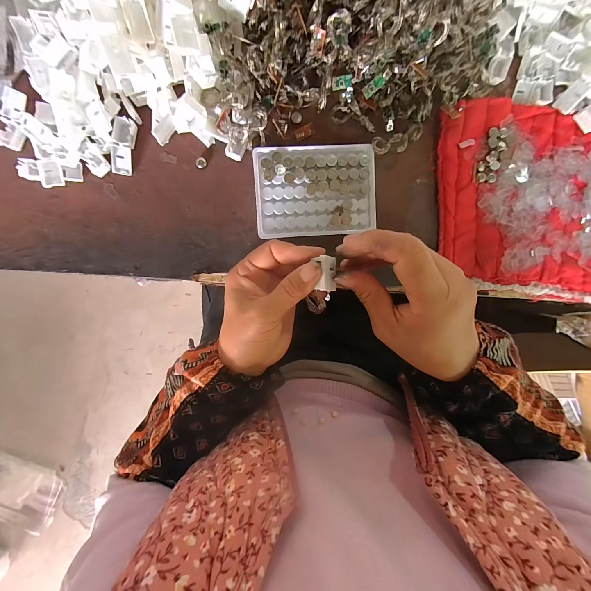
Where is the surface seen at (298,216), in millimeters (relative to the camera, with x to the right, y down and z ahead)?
(3, -87, 292)

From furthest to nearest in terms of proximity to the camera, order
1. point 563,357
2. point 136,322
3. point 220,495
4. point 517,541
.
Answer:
1. point 136,322
2. point 563,357
3. point 220,495
4. point 517,541

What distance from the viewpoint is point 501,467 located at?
0.665 ft

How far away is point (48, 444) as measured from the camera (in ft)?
3.543

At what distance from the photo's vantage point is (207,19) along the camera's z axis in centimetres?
24.0

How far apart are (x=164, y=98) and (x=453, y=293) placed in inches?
12.44

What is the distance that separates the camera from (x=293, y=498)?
0.180 meters

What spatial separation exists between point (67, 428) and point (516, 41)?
1.589 meters

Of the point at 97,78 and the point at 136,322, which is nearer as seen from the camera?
the point at 97,78

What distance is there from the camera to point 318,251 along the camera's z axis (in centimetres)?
20.7

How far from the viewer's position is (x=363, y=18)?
0.244 meters

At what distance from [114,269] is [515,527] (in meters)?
0.399

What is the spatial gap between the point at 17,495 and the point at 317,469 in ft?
5.432

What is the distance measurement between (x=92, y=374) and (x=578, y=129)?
1401mm

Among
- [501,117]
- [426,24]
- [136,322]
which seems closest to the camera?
[426,24]

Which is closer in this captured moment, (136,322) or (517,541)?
(517,541)

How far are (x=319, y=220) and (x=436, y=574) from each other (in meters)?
0.286

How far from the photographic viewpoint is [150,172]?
29.0 centimetres

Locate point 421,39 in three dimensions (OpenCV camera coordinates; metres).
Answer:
(0.115, -0.234, 0.242)

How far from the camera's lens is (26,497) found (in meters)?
1.139

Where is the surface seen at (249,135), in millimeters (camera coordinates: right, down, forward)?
(-49, -171, 283)

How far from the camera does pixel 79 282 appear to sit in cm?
95.8
